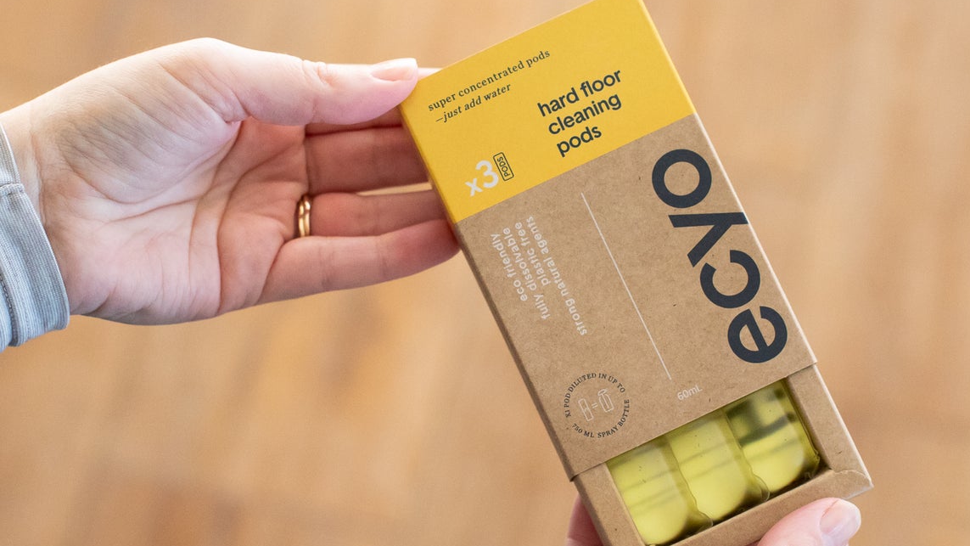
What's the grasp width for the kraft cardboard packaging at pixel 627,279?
6.5cm

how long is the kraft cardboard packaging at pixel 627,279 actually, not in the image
13.3cm

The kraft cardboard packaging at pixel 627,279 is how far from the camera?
41.5cm

